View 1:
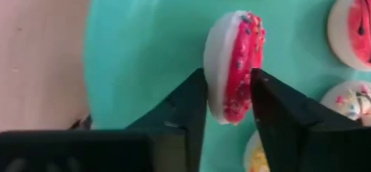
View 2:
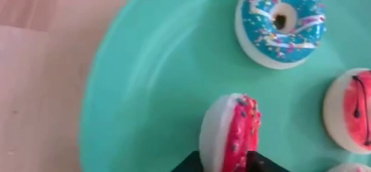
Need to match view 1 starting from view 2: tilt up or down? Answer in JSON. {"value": "down"}
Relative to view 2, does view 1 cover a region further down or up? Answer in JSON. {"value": "down"}
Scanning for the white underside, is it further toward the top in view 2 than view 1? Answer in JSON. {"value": "no"}
